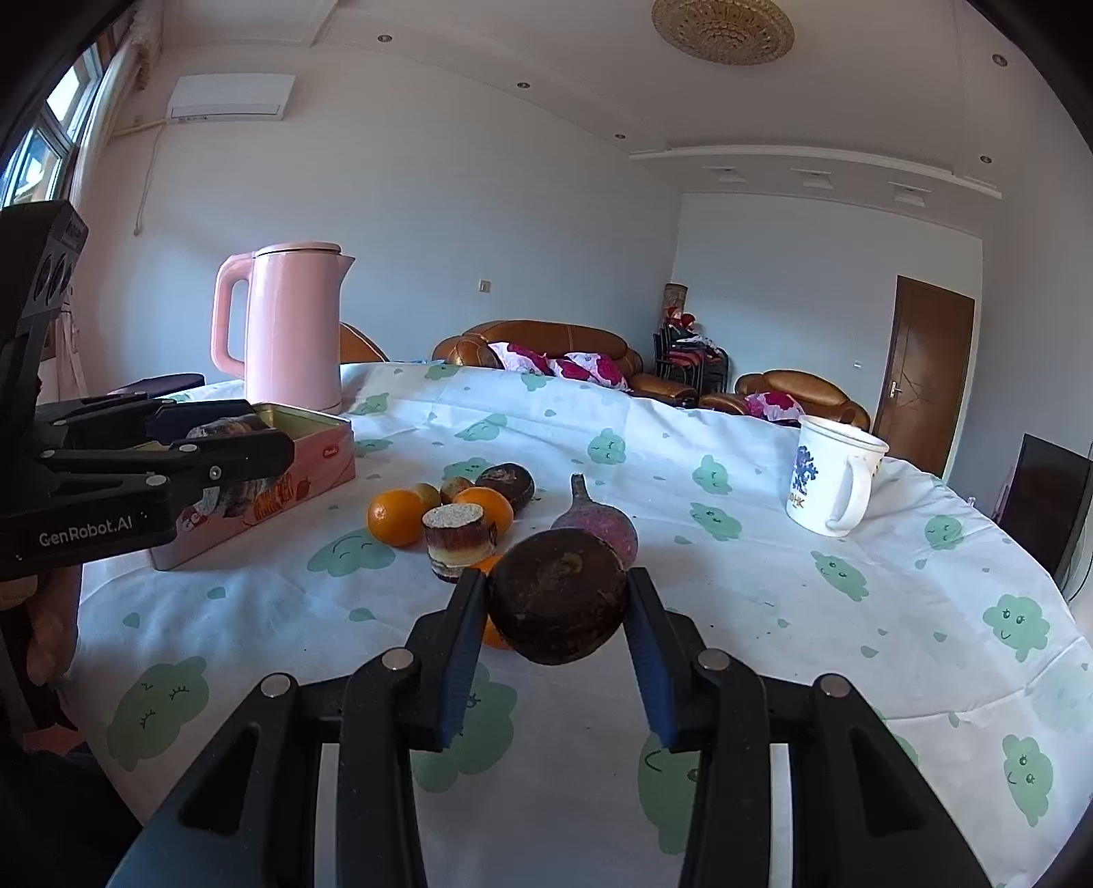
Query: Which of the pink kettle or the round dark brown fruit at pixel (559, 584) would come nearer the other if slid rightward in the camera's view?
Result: the pink kettle
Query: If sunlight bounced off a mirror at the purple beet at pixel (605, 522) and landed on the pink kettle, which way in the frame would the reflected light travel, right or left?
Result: left
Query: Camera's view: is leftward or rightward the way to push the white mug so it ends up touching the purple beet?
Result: leftward
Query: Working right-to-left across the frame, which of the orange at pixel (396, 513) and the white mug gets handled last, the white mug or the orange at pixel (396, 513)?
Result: the orange
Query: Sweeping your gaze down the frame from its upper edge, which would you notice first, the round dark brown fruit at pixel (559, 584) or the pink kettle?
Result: the pink kettle
